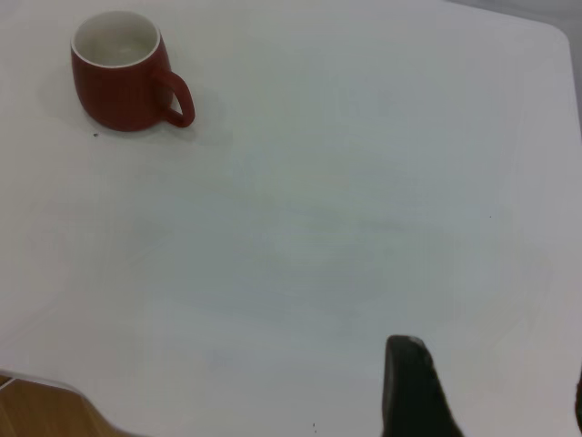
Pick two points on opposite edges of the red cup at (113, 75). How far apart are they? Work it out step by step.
Real span ≈ 9.3 cm
Opposite edges: (74, 84), (170, 64)
Span in pixels = √((170 - 74)² + (84 - 64)²) = 98 px
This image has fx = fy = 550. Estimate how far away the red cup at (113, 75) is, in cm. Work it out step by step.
Depth = focal length × real span / span in pixels = 550 × 9.3 / 98 = 52.2 cm
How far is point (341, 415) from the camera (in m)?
0.456
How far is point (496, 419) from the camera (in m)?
0.466
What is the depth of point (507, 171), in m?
0.601
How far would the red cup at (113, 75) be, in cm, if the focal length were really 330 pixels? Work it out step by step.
Depth = focal length × real span / span in pixels = 330 × 9.3 / 98 = 31.3 cm
